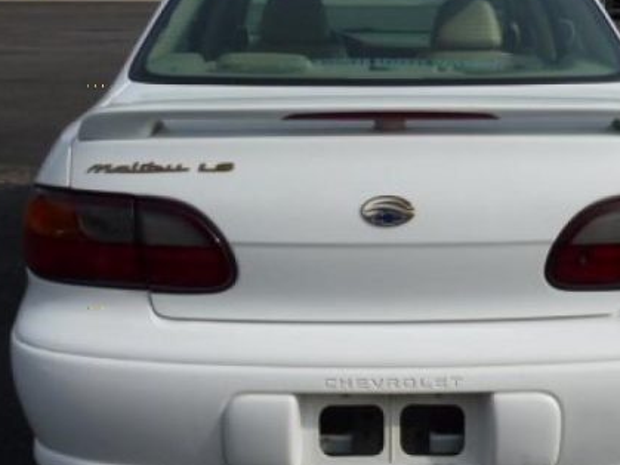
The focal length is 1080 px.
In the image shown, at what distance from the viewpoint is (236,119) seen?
8.12 ft

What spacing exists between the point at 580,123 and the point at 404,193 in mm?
486

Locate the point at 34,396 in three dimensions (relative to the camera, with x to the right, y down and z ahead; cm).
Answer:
(-61, 36, 245)

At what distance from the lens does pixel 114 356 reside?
236 cm

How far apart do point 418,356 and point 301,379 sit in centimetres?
25

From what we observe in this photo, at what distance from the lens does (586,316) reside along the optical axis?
236 cm

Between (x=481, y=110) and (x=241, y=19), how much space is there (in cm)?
125

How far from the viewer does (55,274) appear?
2.50 meters

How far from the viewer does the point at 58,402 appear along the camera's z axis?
7.92 ft

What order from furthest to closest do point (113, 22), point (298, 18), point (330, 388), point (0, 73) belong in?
point (113, 22) > point (0, 73) > point (298, 18) > point (330, 388)

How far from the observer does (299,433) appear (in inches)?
91.8

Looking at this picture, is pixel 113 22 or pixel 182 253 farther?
pixel 113 22

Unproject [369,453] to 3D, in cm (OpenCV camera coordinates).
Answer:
(13, 49, 237)

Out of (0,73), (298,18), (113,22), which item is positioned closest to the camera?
(298,18)

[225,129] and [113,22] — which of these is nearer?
[225,129]

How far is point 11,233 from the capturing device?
18.6 feet

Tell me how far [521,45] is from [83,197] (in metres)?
1.59

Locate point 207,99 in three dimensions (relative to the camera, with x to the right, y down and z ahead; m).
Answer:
(-0.27, -0.35, 2.87)

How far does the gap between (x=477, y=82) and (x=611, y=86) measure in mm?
388

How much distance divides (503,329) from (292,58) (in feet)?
3.97

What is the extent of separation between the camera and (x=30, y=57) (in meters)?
12.7

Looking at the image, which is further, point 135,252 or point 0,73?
point 0,73

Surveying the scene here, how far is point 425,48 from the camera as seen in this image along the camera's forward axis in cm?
336
